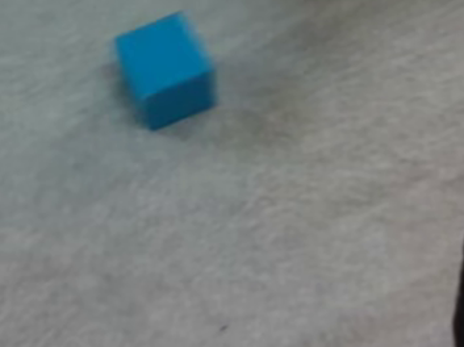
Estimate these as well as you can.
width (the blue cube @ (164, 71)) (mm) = 38
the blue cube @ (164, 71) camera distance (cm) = 34.8
